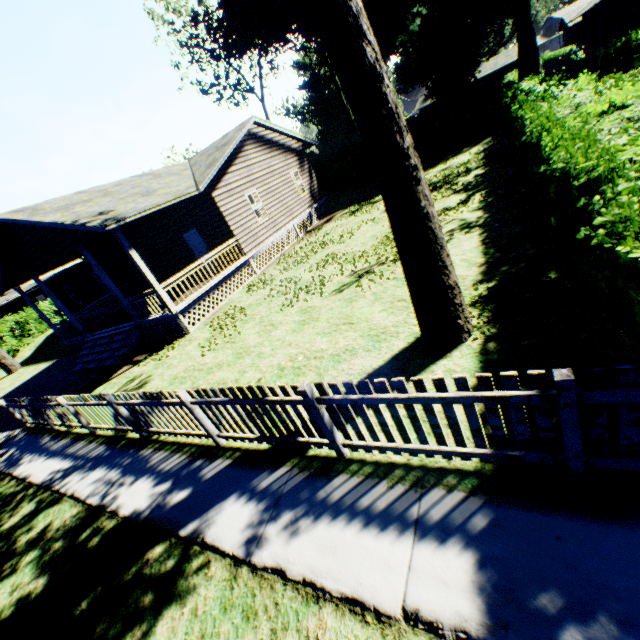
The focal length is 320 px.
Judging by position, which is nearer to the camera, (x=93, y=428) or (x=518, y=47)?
(x=93, y=428)

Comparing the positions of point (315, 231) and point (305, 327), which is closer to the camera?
point (305, 327)

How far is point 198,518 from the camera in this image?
14.4 ft

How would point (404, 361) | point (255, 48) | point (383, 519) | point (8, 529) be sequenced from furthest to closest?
point (255, 48)
point (8, 529)
point (404, 361)
point (383, 519)

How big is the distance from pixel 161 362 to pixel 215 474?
7.15 meters

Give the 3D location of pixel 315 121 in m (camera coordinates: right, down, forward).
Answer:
(-0.93, -41.10, 66.25)

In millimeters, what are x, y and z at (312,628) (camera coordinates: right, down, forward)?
(-66, 2698, 2799)

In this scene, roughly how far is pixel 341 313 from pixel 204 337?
18.4 ft

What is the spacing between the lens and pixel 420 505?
3.29 meters

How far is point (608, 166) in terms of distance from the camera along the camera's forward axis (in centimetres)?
302

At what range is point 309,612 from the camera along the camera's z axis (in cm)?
291

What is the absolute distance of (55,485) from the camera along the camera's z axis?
6.79 meters

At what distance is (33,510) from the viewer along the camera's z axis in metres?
6.32

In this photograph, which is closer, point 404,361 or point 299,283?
point 404,361

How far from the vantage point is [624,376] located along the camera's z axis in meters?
2.33

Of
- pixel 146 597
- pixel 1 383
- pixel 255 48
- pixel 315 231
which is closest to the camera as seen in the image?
pixel 146 597

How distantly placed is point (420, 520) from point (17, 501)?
860 cm

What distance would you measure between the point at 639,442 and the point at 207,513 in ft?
15.8

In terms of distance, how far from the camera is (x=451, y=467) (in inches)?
140

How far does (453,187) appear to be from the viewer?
14.1 metres

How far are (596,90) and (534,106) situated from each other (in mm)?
3008

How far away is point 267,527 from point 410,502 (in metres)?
1.74

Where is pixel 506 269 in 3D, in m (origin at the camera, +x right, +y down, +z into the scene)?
(3.84, -1.04, 6.59)
